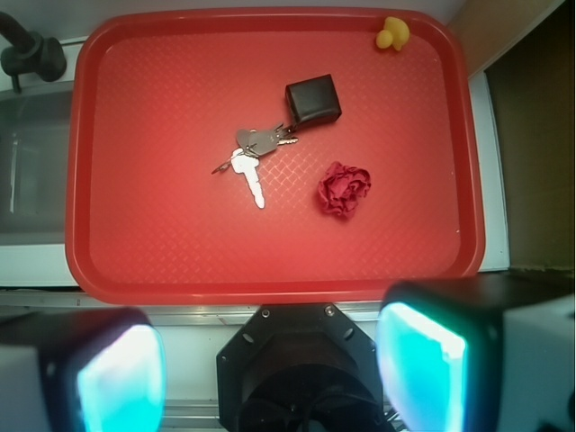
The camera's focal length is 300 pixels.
The red tray located at <145, 226> — depth?

11.6 inches.

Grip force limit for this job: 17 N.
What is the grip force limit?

17 N

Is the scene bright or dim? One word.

Bright

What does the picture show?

A robot gripper's view looks down on a red tray holding some keys, a small black box, a crumpled red flower-like item and a small yellow object.

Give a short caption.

Small items scattered on a red tray beneath a gripper.

Tell me the distance from the viewpoint to the yellow duck located at <393, 33>.

12.0 inches.

From where this photo was taken, how far away is the black box located at <314, 100>?

11.4 inches.

Tell me which of the point located at <342, 189> and the keys located at <252, 161> sits nearer to the lens.

The point located at <342, 189>.

